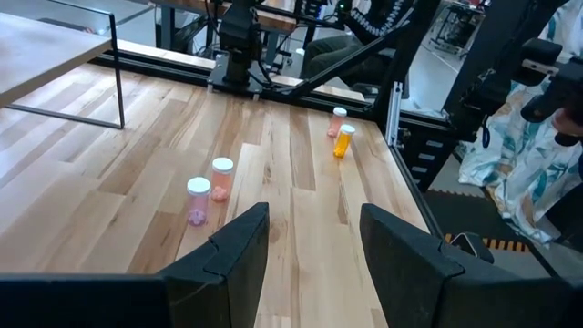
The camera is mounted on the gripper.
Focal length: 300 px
Prompt: Check if the surface at (189, 31) is closer to camera than the surface at (248, 33).
Response: No.

Prompt: How far does the surface at (274, 198) lie from the point of view of this shot in cm? A rough figure will do. Say it as you would aloud.
Response: Forty-five centimetres.

Prompt: Quick one: depth of the surface at (418, 298) in cm? A rough figure will do. Say it as you would aloud.
Response: Seven centimetres.

Prompt: Need depth of the surface at (46, 271) from the camera. Measure in cm. A rough figure will do. Say it as you would aloud.
Response: Twenty-nine centimetres.

Prompt: Compute the depth of the surface at (56, 55) in camera coordinates. Measure in cm. A rough figure will do. Say it as you would aloud.
Response: Thirty-three centimetres.

